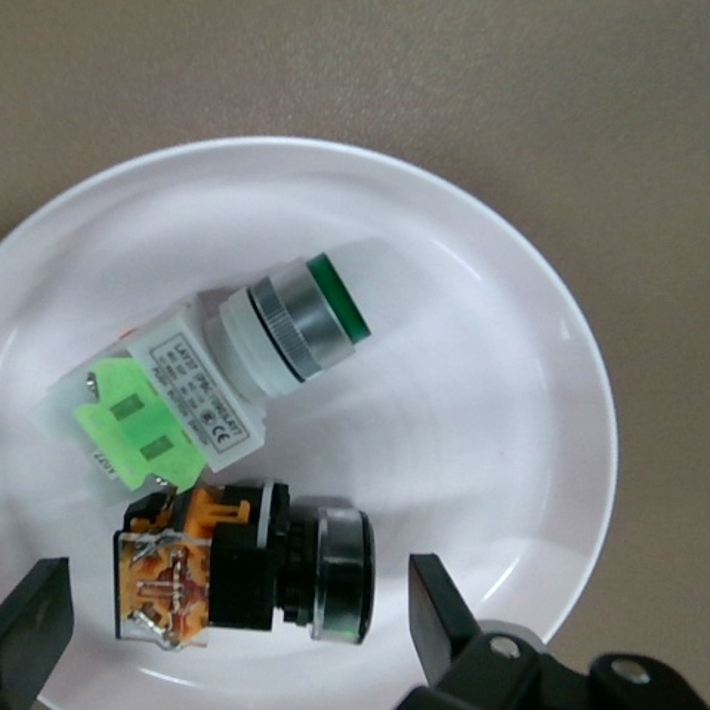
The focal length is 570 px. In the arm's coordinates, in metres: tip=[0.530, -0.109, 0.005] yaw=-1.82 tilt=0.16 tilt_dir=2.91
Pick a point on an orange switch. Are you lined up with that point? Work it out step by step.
Orange switch: pixel (241, 562)
Spot straight below the gripper: (239, 565)
Error right in the image ≈ 0.003 m
Error up in the image ≈ 0.014 m
Image right, in the arm's axes = (cos(yaw), sin(yaw)) = (cos(-1.82), sin(-1.82)) = (-0.247, -0.969)
Image up, in the arm's axes = (-sin(yaw), cos(yaw)) = (0.969, -0.247)
Move = error right × image right + error up × image up = 0.003 × (-0.247, -0.969) + 0.014 × (0.969, -0.247) = (0.013, -0.006) m
Goal = tip + move = (0.530, -0.109) + (0.013, -0.006) = (0.543, -0.115) m
Distance to move = √(0.013² + (-0.006)²) = 0.014 m
Lined up (within 0.02 m)? 0.014 < 0.02, so yes
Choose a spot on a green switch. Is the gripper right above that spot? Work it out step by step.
Green switch: pixel (207, 382)
Spot straight below the gripper: (239, 565)
Error right in the image ≈ -0.004 m
Error up in the image ≈ 0.062 m
Image right, in the arm's axes = (cos(yaw), sin(yaw)) = (cos(-1.82), sin(-1.82)) = (-0.247, -0.969)
Image up, in the arm's axes = (-sin(yaw), cos(yaw)) = (0.969, -0.247)
Move = error right × image right + error up × image up = -0.004 × (-0.247, -0.969) + 0.062 × (0.969, -0.247) = (0.061, -0.011) m
Goal = tip + move = (0.530, -0.109) + (0.061, -0.011) = (0.591, -0.120) m
Distance to move = √(0.061² + (-0.011)²) = 0.062 m
Lined up (within 0.02 m)? 0.062 ≥ 0.02, so no
